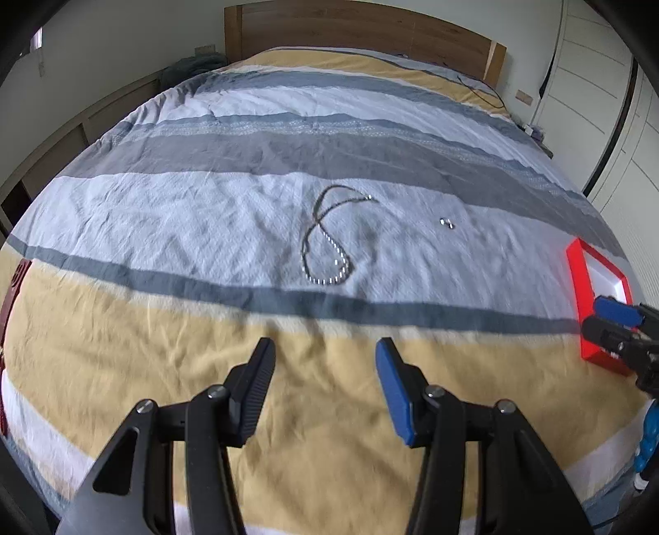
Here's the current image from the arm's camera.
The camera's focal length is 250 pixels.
In three-dimensional space, how far apart are point (294, 80) and the striped bedspread at pixel (205, 370) in cm?
97.6
Please report the distance between the lens and point (359, 433). Measure in cm.
14.8
